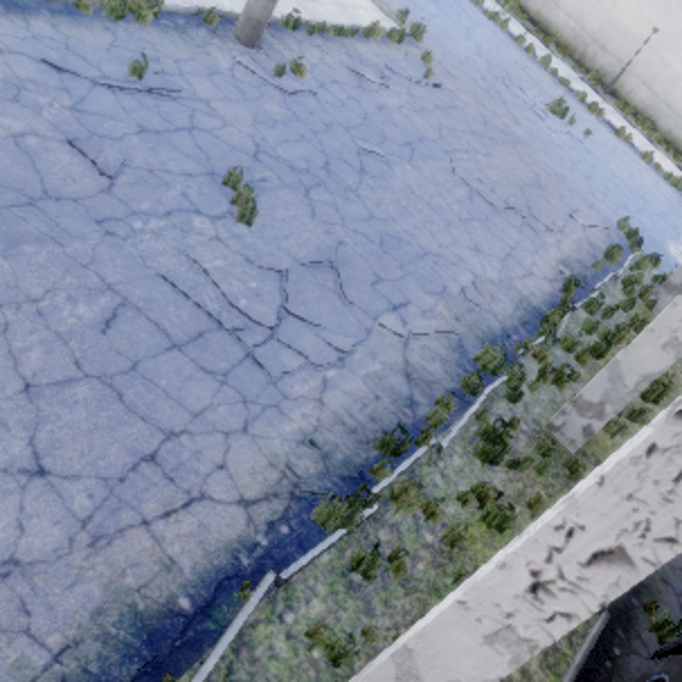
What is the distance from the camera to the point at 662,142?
2843 centimetres

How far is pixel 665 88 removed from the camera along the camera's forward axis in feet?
93.9

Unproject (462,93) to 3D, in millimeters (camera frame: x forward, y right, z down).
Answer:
(19418, 3438, -6856)

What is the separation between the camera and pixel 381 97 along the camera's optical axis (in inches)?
638

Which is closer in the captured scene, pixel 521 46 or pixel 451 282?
pixel 451 282

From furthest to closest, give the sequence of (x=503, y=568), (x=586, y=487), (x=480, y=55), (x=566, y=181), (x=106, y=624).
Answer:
(x=480, y=55) → (x=566, y=181) → (x=106, y=624) → (x=503, y=568) → (x=586, y=487)

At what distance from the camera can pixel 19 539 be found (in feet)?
20.9

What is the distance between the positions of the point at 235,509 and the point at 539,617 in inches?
145

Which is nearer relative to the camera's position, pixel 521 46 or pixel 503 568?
pixel 503 568

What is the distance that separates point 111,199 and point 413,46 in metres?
13.1

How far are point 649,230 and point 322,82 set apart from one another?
10810mm

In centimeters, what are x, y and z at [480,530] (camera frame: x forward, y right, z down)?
(867, 175, 229)

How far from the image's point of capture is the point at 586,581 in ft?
13.6

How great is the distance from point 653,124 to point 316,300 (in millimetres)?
25031

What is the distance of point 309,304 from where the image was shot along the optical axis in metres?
9.94

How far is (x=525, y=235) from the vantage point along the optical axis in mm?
15192

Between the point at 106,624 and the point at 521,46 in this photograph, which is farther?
the point at 521,46

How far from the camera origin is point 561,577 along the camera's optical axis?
13.9 ft

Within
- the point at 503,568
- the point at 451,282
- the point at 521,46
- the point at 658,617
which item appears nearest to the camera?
the point at 503,568

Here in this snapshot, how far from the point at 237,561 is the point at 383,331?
432 centimetres

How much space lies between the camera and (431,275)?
12092 mm

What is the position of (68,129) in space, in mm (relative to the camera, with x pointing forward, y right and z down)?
(10127, -3364, -2752)

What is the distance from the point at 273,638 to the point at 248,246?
210 inches
